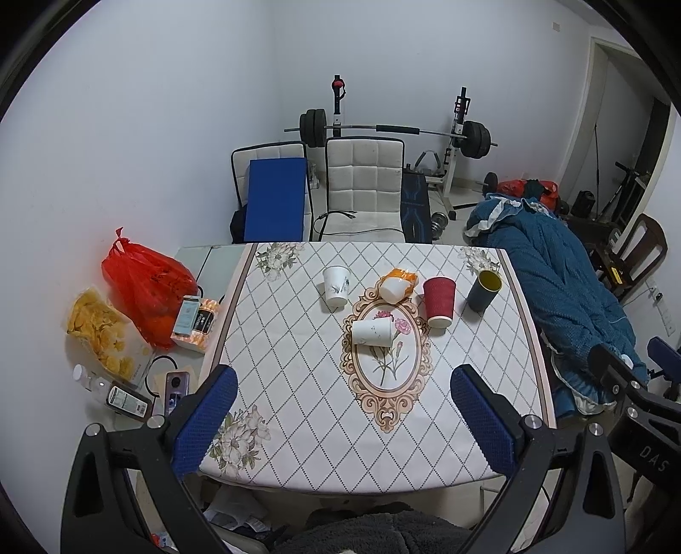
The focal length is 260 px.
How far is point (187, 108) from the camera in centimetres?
68.7

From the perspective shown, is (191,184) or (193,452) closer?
(193,452)

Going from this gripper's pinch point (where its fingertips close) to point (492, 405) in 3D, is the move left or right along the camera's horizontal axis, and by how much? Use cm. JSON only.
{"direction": "right", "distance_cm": 5.5}

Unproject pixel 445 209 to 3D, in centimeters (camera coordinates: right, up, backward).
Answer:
(90.7, 69.8, -209.0)

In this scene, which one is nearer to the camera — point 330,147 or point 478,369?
point 478,369

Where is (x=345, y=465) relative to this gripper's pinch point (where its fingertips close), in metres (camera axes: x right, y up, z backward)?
(0.007, -0.312, -0.299)

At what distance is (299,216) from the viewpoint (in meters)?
1.19

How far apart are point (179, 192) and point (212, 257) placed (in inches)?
11.89

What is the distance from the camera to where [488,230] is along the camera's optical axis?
5.135 feet

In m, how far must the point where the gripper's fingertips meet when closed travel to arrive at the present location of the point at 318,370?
0.46

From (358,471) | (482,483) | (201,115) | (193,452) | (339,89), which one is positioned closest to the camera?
(193,452)

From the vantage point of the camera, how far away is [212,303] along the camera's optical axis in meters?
0.61

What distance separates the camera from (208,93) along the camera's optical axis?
790 millimetres

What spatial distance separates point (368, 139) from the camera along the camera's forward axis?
1120mm

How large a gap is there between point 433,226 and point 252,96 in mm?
1543

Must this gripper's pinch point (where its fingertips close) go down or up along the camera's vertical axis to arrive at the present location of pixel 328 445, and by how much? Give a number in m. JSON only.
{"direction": "down", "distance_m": 0.280}

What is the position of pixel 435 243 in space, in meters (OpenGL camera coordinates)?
(0.689, 0.337, -1.827)

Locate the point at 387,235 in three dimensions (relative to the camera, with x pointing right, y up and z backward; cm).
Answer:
(22.3, 26.6, -126.3)

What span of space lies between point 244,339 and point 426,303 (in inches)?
18.04

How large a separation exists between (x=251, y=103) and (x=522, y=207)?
1.92 meters

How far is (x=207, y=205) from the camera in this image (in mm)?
994

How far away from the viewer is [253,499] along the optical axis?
0.82m

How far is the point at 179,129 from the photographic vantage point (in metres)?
0.68

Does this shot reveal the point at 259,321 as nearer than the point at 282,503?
Yes

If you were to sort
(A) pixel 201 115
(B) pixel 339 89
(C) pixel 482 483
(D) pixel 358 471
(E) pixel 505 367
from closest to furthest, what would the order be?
(D) pixel 358 471 → (E) pixel 505 367 → (A) pixel 201 115 → (C) pixel 482 483 → (B) pixel 339 89

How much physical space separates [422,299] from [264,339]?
0.41 meters

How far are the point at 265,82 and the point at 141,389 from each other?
6.365ft
